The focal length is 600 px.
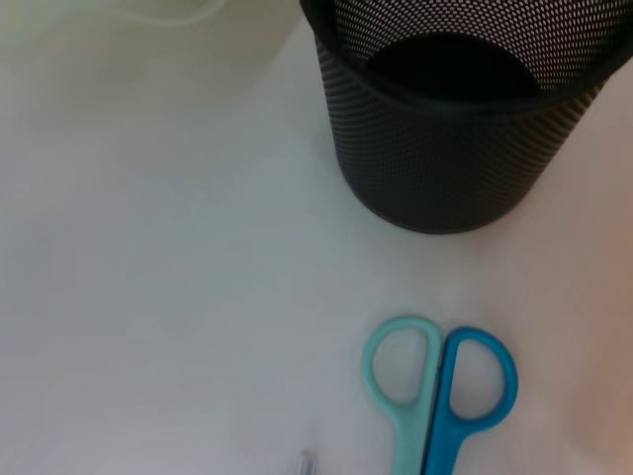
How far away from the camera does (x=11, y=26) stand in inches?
10.30

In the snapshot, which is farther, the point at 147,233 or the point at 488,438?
the point at 147,233

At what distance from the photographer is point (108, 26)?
0.256 meters

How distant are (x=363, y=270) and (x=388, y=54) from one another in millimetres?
85

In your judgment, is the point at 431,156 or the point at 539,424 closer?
the point at 431,156

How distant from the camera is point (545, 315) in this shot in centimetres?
21.0

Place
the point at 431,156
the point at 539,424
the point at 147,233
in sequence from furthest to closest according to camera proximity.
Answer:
the point at 147,233 > the point at 539,424 > the point at 431,156

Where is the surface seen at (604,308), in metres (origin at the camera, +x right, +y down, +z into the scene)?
(0.097, 0.024, 0.208)

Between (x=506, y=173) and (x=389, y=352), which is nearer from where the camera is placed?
(x=506, y=173)

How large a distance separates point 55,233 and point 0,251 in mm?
23

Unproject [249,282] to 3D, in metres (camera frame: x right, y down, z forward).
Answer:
(-0.027, 0.016, 0.222)

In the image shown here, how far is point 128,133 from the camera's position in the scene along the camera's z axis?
0.243 m

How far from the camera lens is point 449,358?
0.206 metres

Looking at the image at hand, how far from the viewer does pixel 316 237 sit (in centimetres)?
22.4

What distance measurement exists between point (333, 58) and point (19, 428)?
175mm

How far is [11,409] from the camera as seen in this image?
0.218 metres

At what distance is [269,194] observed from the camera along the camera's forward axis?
0.231 metres

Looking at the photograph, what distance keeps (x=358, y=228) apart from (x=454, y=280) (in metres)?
0.040

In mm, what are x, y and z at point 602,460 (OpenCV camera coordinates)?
(91, 72, 196)

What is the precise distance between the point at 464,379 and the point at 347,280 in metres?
0.053

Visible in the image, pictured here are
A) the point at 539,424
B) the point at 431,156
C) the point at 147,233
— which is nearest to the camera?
the point at 431,156

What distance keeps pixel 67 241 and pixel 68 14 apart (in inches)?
4.00

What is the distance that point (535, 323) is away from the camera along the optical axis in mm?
209
